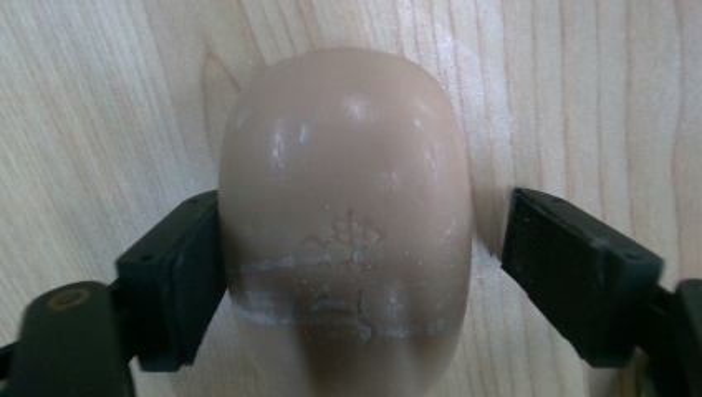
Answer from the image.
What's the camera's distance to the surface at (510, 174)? It's 9.7 cm away.
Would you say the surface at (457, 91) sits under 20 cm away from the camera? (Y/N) Y
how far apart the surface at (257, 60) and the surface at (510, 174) About 7.3 cm apart.
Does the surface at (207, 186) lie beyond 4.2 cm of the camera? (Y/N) Y
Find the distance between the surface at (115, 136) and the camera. That's 9.5 cm.
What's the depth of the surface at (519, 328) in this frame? 11.0 cm.
